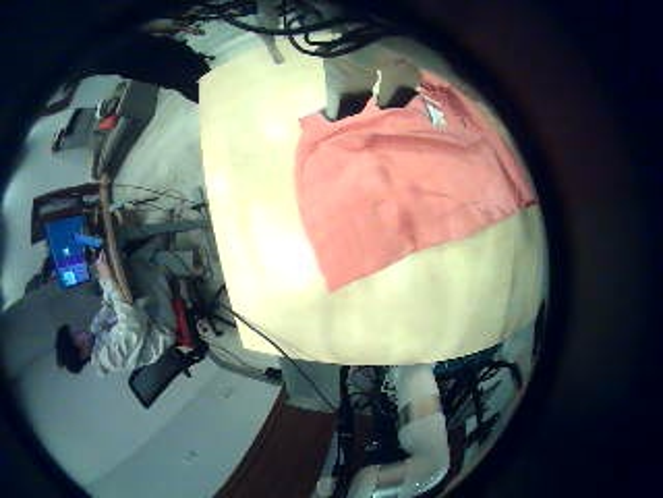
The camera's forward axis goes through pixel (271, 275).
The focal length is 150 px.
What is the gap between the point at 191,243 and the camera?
1.370 m

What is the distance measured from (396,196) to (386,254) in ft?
0.255

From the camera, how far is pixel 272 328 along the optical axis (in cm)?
32.7

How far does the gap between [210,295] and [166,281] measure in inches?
22.58

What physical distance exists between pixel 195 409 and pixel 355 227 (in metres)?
1.972

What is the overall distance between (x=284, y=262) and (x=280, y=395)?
1623 mm

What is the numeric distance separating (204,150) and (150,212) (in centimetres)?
196.5

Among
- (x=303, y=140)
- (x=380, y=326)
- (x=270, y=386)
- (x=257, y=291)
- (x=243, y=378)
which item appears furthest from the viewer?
(x=243, y=378)

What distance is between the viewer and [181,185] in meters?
1.251

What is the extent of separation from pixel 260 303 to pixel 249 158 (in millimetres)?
279

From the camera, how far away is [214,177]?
0.268m

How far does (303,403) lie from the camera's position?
4.111 feet

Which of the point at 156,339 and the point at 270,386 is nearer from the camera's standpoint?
the point at 156,339

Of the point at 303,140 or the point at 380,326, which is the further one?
the point at 380,326

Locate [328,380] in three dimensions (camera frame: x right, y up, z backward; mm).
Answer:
(224, -408, -510)

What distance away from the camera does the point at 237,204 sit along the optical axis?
26.8 centimetres

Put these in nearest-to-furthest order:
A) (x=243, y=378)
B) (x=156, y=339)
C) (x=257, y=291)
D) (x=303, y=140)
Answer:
(x=303, y=140)
(x=257, y=291)
(x=156, y=339)
(x=243, y=378)

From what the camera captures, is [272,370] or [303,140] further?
[272,370]

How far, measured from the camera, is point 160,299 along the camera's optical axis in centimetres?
86.5

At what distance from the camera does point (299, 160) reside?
19.5 centimetres

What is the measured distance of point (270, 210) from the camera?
0.808ft

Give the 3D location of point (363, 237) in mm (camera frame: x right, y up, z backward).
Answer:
(112, 47, -168)

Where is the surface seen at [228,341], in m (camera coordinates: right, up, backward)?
(-0.474, -0.737, -1.639)
